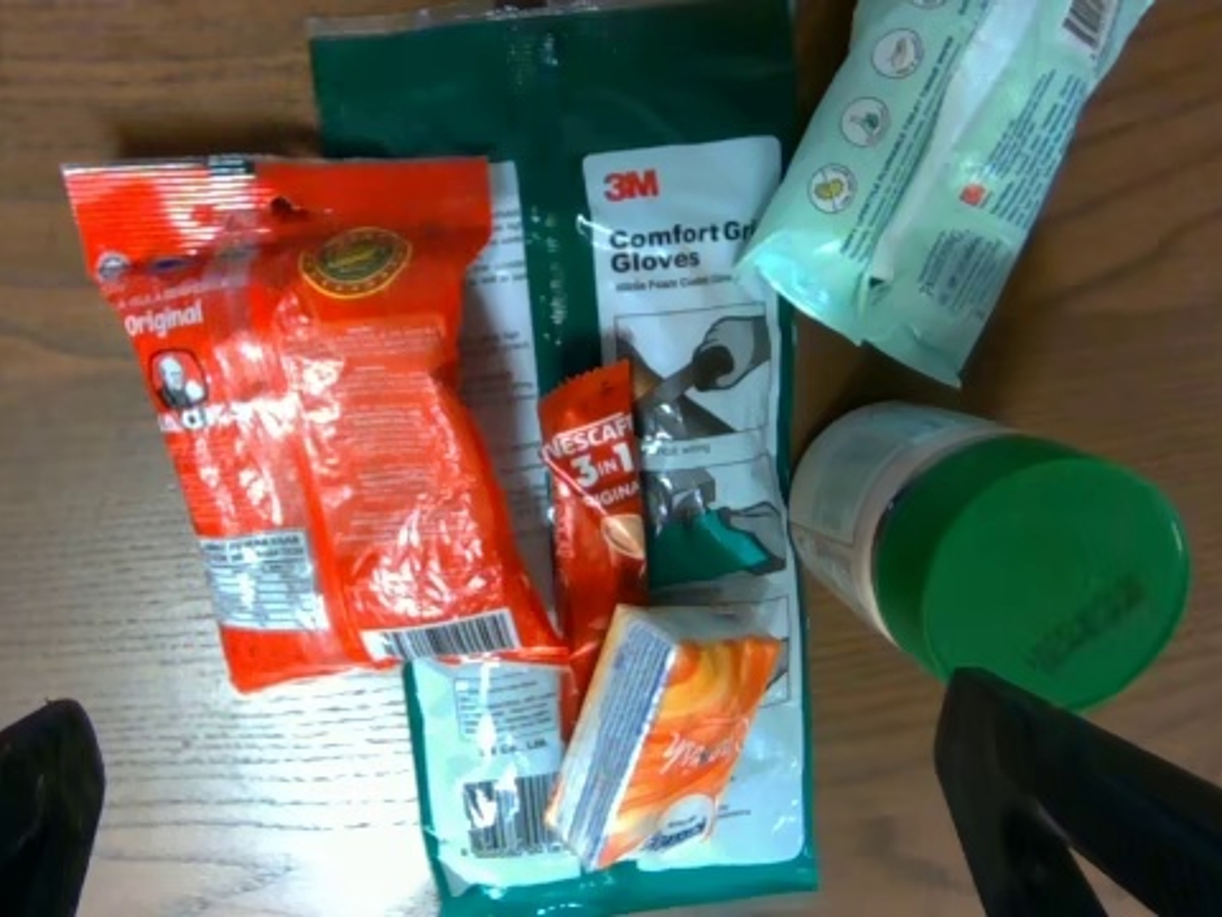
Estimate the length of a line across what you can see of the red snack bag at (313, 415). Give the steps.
Physical size: about 14.6 cm
Opposite edges: (273, 160), (354, 666)
Size in the image = sqrt((354 - 273)^2 + (666 - 160)^2) = 512 px
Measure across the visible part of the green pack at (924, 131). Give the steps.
Physical size: about 7.0 cm
Opposite edges: (832, 84), (1045, 193)
Size in the image = sqrt((1045 - 832)^2 + (193 - 84)^2) = 239 px
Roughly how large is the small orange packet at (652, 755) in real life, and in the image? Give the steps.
Physical size: about 7.9 cm
Opposite edges: (609, 865), (710, 612)
Size in the image = sqrt((710 - 609)^2 + (865 - 612)^2) = 272 px
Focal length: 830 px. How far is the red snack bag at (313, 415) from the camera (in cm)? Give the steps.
Distance from the camera = focal length * physical size / size in the image = 830 * 14.6 / 512 = 23.7 cm
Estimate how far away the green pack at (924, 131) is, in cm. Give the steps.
Distance from the camera = focal length * physical size / size in the image = 830 * 7.0 / 239 = 24.3 cm
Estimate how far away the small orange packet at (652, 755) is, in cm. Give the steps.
Distance from the camera = focal length * physical size / size in the image = 830 * 7.9 / 272 = 24.1 cm
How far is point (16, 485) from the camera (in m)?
0.260
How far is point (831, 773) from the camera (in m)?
0.299
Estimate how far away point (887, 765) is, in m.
0.300
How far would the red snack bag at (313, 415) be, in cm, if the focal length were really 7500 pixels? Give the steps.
Distance from the camera = focal length * physical size / size in the image = 7500 * 14.6 / 512 = 213.9 cm
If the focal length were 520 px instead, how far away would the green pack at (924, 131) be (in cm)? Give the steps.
Distance from the camera = focal length * physical size / size in the image = 520 * 7.0 / 239 = 15.2 cm
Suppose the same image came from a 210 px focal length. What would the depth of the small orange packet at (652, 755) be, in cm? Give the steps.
Distance from the camera = focal length * physical size / size in the image = 210 * 7.9 / 272 = 6.1 cm
